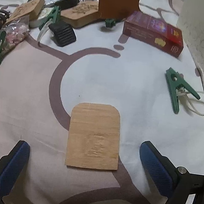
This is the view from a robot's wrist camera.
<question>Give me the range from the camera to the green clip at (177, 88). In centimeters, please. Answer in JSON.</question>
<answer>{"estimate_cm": 10.9}</answer>
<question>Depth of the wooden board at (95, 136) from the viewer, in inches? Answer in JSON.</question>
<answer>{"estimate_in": 3.7}</answer>
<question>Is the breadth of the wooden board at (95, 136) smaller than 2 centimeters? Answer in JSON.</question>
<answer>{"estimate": false}</answer>
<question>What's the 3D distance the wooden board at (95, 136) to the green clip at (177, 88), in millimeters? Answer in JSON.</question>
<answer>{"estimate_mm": 97}</answer>
